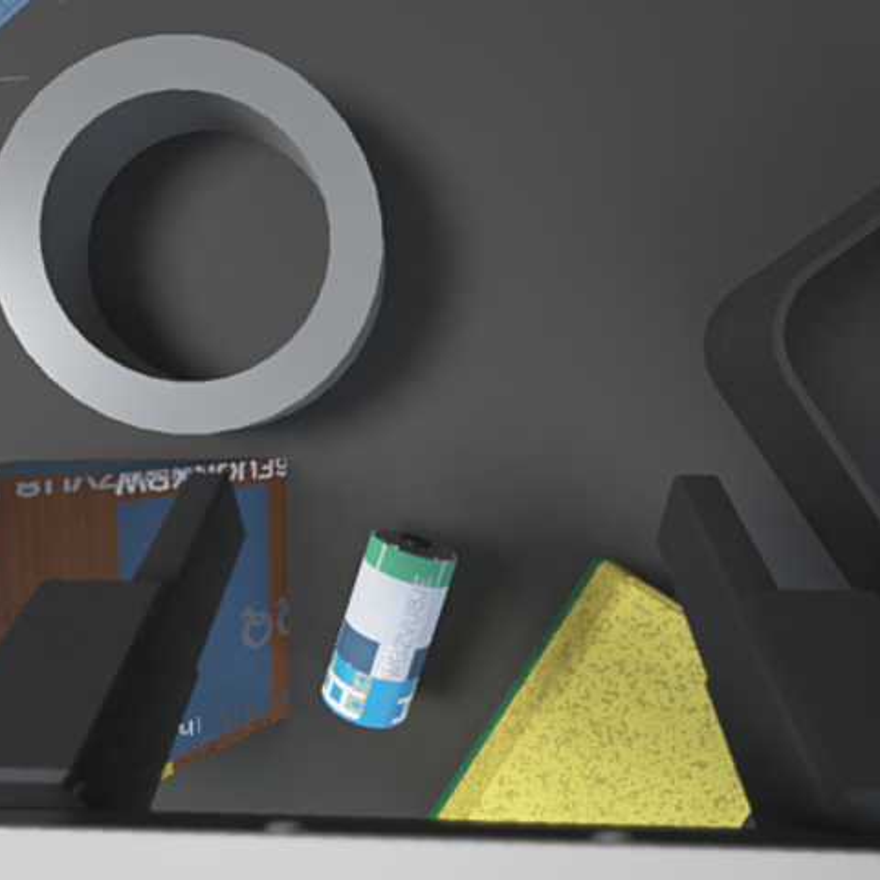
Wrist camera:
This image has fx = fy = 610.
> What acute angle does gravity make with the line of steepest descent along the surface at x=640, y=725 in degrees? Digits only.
90
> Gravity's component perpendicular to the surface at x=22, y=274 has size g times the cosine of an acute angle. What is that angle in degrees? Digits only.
0
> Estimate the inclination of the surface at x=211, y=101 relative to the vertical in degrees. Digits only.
1
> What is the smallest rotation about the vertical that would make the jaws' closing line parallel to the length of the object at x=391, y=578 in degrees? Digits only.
72
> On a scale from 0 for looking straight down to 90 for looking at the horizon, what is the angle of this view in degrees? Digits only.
5
